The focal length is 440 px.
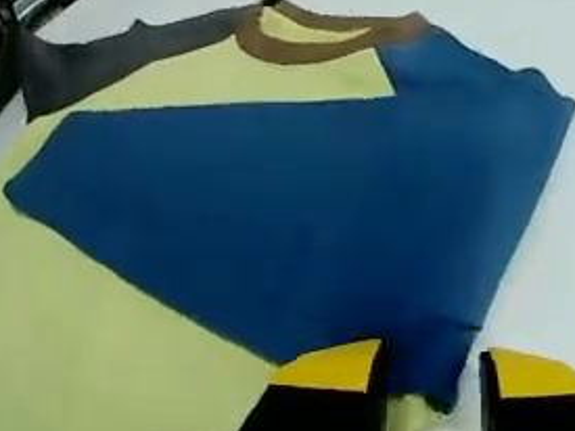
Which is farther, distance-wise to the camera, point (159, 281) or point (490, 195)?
point (159, 281)

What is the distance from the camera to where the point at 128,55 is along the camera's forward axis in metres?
0.333

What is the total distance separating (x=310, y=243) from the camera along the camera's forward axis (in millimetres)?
164

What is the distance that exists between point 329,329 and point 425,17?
0.209 metres

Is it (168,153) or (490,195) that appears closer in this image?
(490,195)

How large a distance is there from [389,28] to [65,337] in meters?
0.241

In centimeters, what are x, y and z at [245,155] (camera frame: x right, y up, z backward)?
(-2.0, 2.7, -20.6)

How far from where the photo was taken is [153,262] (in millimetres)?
184

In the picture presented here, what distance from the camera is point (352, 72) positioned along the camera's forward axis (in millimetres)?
223

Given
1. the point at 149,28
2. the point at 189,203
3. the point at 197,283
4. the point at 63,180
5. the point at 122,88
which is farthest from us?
the point at 149,28

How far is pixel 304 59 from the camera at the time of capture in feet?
0.803

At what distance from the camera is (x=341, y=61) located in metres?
0.232

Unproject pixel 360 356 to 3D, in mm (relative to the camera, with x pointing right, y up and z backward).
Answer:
(16, -34, -100)

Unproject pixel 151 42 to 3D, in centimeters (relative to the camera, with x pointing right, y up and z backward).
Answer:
(-11.9, 13.2, -33.2)

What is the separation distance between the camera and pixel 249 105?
0.231 m

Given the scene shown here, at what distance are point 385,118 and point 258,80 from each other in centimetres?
8.7

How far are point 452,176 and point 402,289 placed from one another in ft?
0.168

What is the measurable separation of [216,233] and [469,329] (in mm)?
105

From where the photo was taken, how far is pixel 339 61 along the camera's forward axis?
0.762ft

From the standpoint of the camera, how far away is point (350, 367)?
0.318 ft

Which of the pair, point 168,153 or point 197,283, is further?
point 168,153

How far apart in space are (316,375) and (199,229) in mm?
105

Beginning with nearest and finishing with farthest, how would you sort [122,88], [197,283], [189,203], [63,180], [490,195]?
[490,195] < [197,283] < [189,203] < [63,180] < [122,88]
